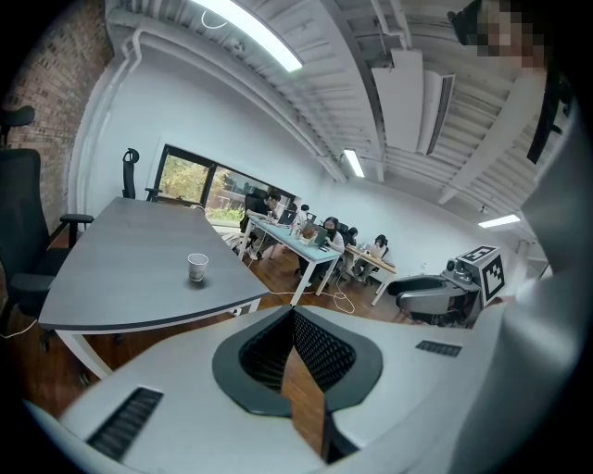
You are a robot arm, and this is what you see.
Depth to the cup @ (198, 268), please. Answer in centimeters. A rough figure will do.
44 cm
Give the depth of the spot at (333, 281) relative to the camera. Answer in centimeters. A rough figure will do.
266 cm
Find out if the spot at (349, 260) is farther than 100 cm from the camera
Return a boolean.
true
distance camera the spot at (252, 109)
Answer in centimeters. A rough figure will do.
200 cm
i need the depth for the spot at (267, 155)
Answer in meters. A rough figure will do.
2.75 m
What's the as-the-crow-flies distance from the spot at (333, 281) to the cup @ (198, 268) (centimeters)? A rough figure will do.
262 cm
